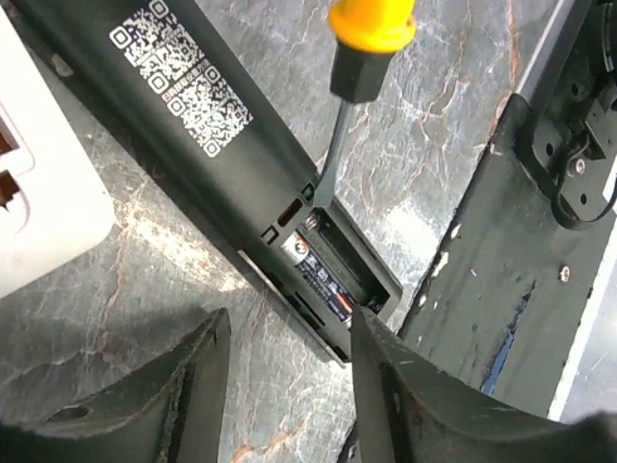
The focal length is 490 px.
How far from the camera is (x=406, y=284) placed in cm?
20.2

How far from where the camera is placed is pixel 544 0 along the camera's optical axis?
10.30 inches

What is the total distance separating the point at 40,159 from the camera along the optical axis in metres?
0.109

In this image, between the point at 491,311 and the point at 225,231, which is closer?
the point at 225,231

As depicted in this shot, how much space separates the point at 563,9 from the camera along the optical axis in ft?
0.886

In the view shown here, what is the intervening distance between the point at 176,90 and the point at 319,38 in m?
0.068

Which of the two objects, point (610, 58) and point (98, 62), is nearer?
point (98, 62)

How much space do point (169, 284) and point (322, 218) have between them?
0.055 metres

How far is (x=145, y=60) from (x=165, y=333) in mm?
77

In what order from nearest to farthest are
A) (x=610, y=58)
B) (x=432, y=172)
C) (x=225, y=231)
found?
(x=225, y=231)
(x=432, y=172)
(x=610, y=58)

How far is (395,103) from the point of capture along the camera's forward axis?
0.657 feet

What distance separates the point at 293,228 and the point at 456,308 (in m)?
0.098

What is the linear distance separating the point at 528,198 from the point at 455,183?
53mm

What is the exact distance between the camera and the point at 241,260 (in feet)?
0.525

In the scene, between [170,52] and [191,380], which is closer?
[191,380]

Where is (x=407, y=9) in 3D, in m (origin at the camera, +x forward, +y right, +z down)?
(0.104, 0.020, -0.046)

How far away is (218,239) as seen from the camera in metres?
0.155

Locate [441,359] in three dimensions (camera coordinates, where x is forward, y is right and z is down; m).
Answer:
(0.213, 0.058, 0.056)

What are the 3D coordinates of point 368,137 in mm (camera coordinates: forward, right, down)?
(192, 23, -36)

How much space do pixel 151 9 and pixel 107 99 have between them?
2.7cm

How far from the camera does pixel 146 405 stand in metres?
0.077

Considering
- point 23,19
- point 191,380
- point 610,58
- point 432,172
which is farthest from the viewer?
point 610,58

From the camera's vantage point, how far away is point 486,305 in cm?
22.9
